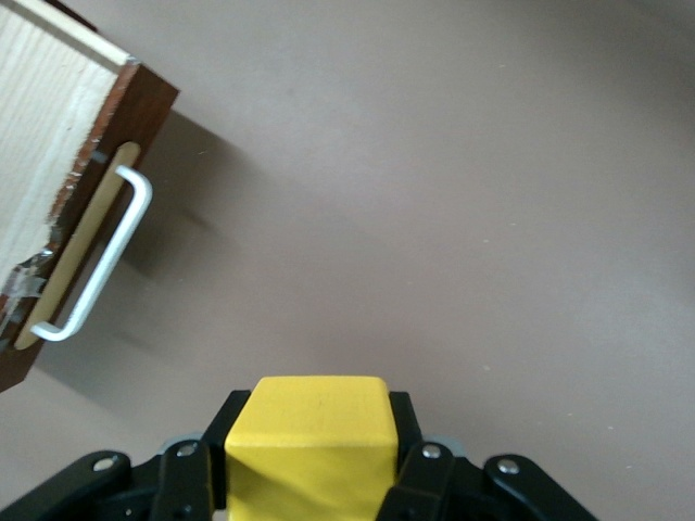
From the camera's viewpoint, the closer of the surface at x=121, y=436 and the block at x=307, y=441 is the block at x=307, y=441.
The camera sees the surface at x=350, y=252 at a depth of 484 mm.
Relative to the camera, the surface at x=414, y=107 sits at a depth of 469 mm.
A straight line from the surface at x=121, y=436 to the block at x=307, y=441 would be 517 mm long.
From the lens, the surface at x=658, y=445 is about 475 mm away.
